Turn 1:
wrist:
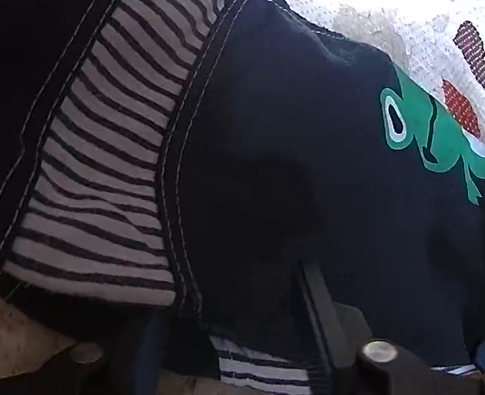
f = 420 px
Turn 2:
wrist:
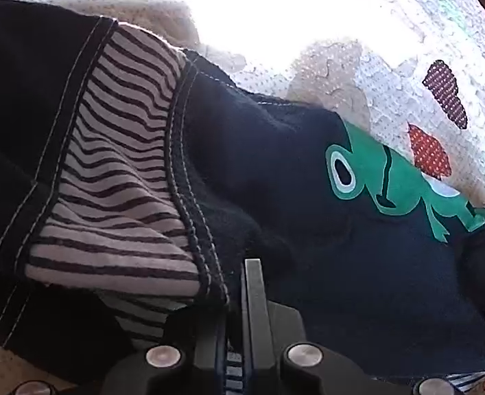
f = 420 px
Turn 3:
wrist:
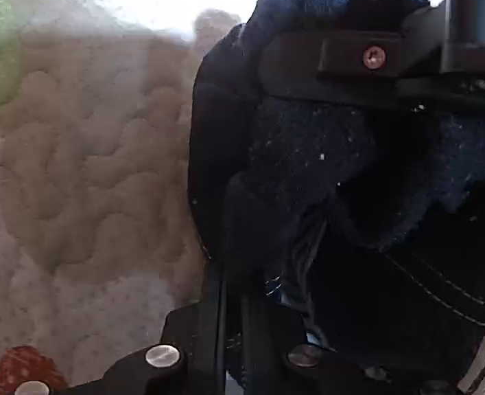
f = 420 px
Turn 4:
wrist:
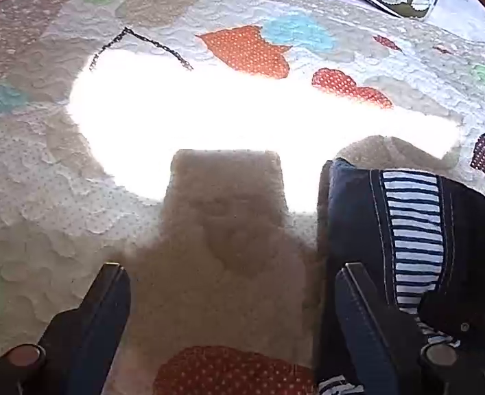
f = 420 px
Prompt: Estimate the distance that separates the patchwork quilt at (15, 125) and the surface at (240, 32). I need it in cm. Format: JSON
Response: {"answer_cm": 27.2}

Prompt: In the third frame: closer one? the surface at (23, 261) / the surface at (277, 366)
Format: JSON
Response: {"answer": "surface at (277, 366)"}

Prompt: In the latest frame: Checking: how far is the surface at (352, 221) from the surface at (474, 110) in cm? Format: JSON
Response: {"answer_cm": 29.9}

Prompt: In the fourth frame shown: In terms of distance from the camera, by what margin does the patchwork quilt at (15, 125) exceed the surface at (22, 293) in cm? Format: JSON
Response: {"answer_cm": 7.1}

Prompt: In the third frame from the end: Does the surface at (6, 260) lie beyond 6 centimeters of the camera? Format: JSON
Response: {"answer": true}

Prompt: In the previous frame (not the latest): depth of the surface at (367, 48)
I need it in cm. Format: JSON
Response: {"answer_cm": 8.4}

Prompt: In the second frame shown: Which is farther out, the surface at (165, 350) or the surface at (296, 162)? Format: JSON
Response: {"answer": "surface at (296, 162)"}

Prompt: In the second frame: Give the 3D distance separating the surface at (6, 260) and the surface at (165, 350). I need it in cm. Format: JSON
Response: {"answer_cm": 6.2}

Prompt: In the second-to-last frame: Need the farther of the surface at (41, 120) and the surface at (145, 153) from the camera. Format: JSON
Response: {"answer": "surface at (145, 153)"}

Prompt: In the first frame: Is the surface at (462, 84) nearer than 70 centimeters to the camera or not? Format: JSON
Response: {"answer": true}

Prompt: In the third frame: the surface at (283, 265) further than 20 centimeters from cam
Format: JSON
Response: {"answer": false}

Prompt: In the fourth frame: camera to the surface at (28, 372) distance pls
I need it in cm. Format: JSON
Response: {"answer_cm": 7.2}

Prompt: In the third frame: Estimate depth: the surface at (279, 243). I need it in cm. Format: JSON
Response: {"answer_cm": 11.1}

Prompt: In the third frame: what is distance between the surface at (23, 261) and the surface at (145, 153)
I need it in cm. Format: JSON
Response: {"answer_cm": 6.6}

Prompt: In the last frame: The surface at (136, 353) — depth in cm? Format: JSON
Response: {"answer_cm": 21.3}

